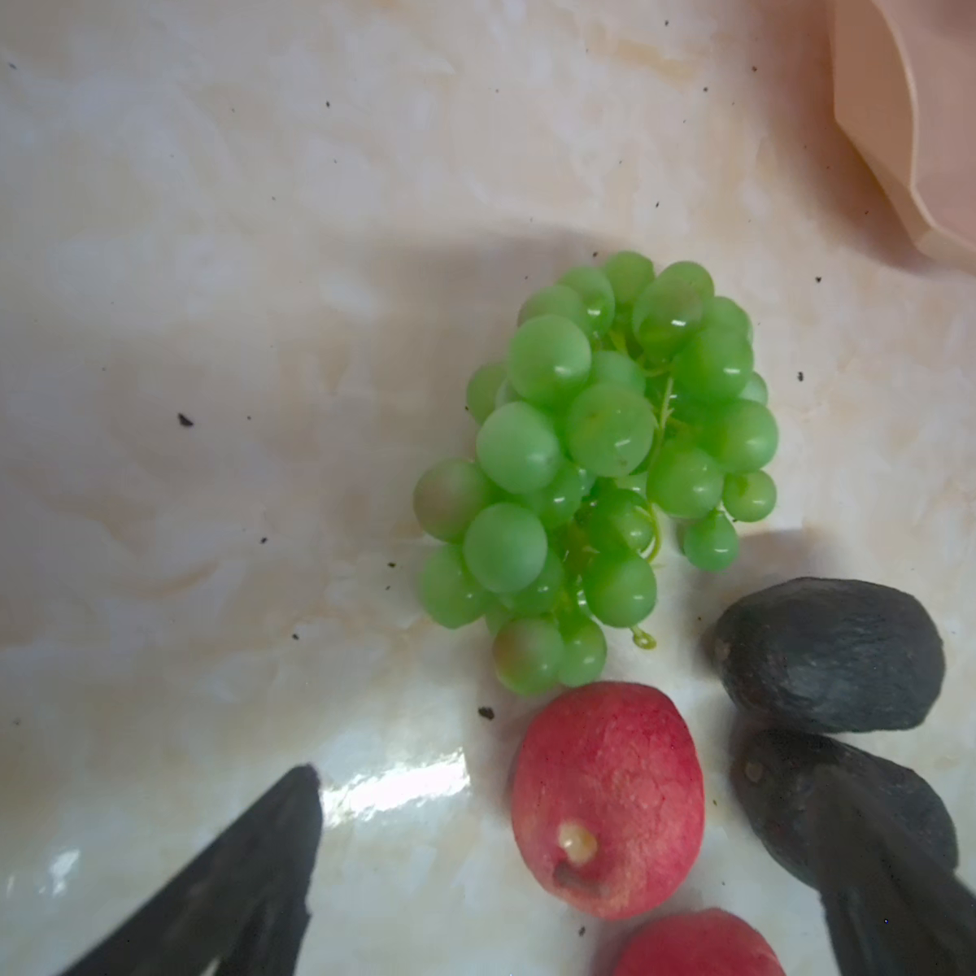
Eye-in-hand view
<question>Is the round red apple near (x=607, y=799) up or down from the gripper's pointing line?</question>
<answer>Down.</answer>
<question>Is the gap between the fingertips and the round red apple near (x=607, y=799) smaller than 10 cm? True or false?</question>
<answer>True.</answer>
